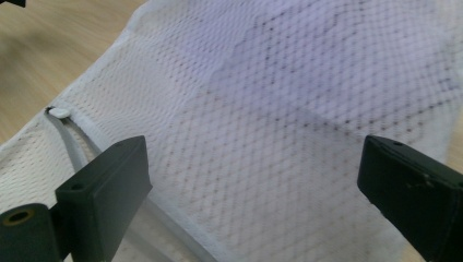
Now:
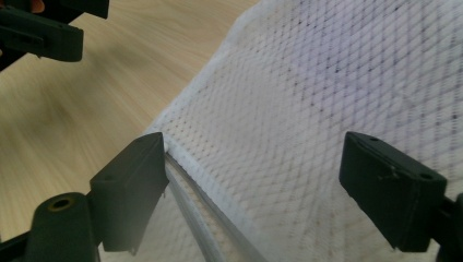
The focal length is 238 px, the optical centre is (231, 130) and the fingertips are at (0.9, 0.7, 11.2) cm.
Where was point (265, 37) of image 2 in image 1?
[156, 26]
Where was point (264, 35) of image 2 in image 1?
[155, 24]
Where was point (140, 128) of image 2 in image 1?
[47, 101]
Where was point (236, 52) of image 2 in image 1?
[134, 38]
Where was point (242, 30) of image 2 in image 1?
[139, 20]
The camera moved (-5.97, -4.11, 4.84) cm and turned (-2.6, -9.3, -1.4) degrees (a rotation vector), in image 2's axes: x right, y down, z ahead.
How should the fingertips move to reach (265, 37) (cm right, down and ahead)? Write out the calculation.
In image 1: (156, 26)
Lens distortion: small
Corrected for the turn = (156, 26) rotated by (2.6, 9.3, 1.4) degrees = (198, 16)
Shift in x = 198 - 265 = -67 px
Pixels from centre = 198 - 231 = -33 px
Depth = (focal length * move right - pixels from centre * move ahead) / shift = (238 * (-5.97) - (-33) * 4.84) / (-67) = (-1420.86 - (-159.72)) / (-67) = -1261.14 / (-67) = 18.8 cm
Right of the camera = (x - centre x) * depth / focal length = (265 - 231) * 18.8 / 238 = 2.7 cm
Down from the camera = (y - centre y) * depth / focal length = (37 - 130) * 18.8 / 238 = -7.3 cm
From the fingertips = (right, down, depth) - fingertips = (2.7, -7.3, 18.8) - (0.9, 0.7, 11.2) = (1.8, -8.0, 7.6) cm
Between the fingers? no
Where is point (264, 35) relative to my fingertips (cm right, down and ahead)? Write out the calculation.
In image 1: (155, 24)
Lens distortion: small
Corrected for the turn = (155, 24) rotated by (2.6, 9.3, 1.4) degrees = (197, 14)
Shift in x = 197 - 264 = -67 px
Pixels from centre = 197 - 231 = -34 px
Depth = (focal length * move right - pixels from centre * move ahead) / shift = (238 * (-5.97) - (-34) * 4.84) / (-67) = (-1420.86 - (-164.56)) / (-67) = -1256.3 / (-67) = 18.8 cm
Right of the camera = (x - centre x) * depth / focal length = (264 - 231) * 18.8 / 238 = 2.6 cm
Down from the camera = (y - centre y) * depth / focal length = (35 - 130) * 18.8 / 238 = -7.5 cm
From the fingertips = (right, down, depth) - fingertips = (2.6, -7.5, 18.8) - (0.9, 0.7, 11.2) = (1.7, -8.2, 7.6) cm
Between the fingers? no
